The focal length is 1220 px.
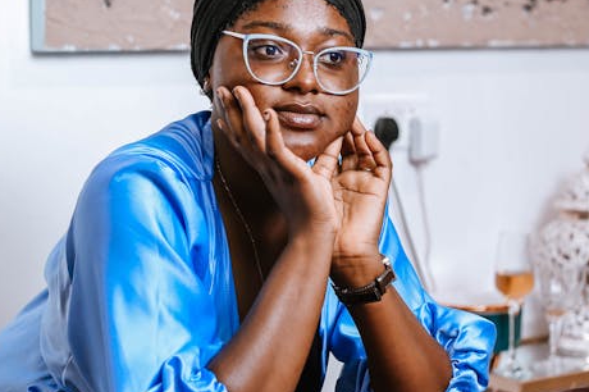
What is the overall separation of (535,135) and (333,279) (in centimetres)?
131

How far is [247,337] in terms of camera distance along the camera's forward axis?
1288mm

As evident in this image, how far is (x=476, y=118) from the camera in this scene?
2.55 m

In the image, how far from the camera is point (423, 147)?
241 centimetres

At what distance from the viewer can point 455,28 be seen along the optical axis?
2440 millimetres

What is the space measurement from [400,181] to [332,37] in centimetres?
106

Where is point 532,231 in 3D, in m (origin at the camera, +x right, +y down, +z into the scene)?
(0.52, 0.08, 2.69)

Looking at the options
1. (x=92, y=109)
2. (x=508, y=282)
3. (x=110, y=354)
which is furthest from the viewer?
(x=508, y=282)

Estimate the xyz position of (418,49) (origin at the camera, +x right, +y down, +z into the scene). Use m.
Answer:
(0.24, -0.29, 2.40)

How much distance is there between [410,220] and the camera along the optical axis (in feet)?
8.07

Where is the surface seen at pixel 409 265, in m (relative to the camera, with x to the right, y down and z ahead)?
(0.16, 0.09, 1.66)

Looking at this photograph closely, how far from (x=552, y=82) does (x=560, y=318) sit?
0.56 meters

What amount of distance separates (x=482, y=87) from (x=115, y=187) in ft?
4.56

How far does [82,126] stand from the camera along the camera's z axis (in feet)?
6.60

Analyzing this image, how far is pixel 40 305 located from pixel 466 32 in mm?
1194

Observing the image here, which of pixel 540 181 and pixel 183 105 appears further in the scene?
pixel 540 181

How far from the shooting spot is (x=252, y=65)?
137 centimetres

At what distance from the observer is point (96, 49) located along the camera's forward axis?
1970 millimetres

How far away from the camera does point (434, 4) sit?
2.40m

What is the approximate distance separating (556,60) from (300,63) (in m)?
1.44

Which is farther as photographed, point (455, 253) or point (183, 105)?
point (455, 253)

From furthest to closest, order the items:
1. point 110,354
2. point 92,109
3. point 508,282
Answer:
point 508,282 > point 92,109 > point 110,354

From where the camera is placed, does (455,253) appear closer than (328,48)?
No
